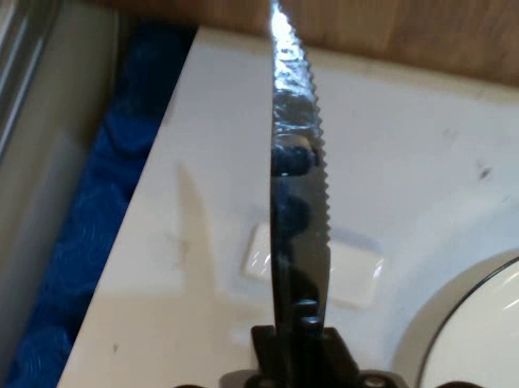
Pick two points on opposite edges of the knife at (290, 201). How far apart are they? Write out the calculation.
True size ≈ 1.5 cm
Opposite edges: (270, 202), (326, 200)
Size in pixels = √((326 - 270)² + (202 - 200)²) = 56 px
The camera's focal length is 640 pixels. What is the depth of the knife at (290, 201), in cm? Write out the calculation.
Depth = focal length × true size / size in pixels = 640 × 1.5 / 56 = 17.1 cm
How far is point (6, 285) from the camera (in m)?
0.607
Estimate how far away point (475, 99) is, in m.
0.362
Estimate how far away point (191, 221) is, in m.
0.396
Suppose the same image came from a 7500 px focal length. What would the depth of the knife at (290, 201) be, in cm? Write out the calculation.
Depth = focal length × true size / size in pixels = 7500 × 1.5 / 56 = 200.9 cm
